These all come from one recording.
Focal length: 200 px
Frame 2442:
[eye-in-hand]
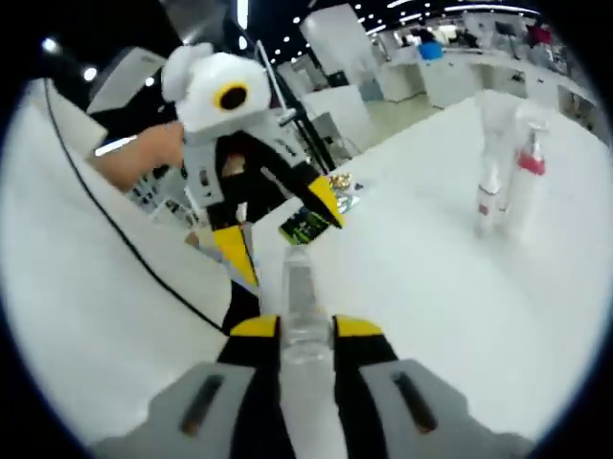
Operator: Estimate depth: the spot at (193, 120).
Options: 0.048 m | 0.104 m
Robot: 0.104 m
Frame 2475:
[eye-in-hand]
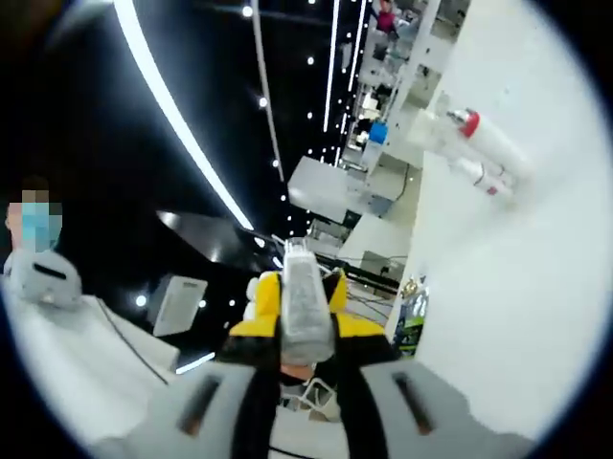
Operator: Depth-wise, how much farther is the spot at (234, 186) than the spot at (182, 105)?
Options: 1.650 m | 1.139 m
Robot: 1.650 m
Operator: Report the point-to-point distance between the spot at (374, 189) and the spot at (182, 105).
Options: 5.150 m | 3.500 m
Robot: 3.500 m
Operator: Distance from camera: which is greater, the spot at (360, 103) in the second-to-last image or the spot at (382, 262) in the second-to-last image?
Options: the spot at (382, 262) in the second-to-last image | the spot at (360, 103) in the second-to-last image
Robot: the spot at (360, 103) in the second-to-last image
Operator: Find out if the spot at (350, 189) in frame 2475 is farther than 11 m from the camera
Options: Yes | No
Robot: No
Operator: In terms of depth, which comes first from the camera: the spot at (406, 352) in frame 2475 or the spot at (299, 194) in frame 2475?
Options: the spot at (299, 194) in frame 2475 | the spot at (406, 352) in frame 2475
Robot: the spot at (406, 352) in frame 2475
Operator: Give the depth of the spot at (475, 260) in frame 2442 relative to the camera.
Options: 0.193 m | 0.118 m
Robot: 0.193 m
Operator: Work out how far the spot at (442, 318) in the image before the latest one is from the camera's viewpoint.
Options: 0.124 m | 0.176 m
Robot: 0.176 m
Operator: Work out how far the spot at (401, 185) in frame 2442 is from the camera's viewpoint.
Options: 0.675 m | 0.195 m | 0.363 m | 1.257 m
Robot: 0.363 m
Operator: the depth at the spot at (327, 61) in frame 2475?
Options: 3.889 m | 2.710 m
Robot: 3.889 m
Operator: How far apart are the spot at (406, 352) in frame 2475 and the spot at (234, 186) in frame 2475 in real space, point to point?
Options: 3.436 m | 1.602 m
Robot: 3.436 m
